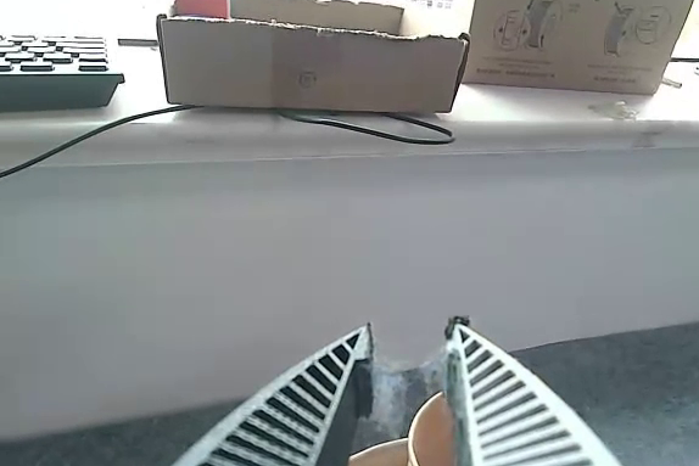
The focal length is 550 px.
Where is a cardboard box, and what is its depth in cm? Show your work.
Position in the image: (309, 57)
Edges: (160, 44), (465, 57)
Size in pixels = sqrt((465 - 160)**2 + (57 - 44)**2) = 305 px
Actual size ~ 18.1 cm
Distance = focal length * actual size / size in pixels = 550 * 18.1 / 305 = 32.6 cm
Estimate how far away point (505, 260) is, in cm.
51.4
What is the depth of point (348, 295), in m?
0.48
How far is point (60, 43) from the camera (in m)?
0.36
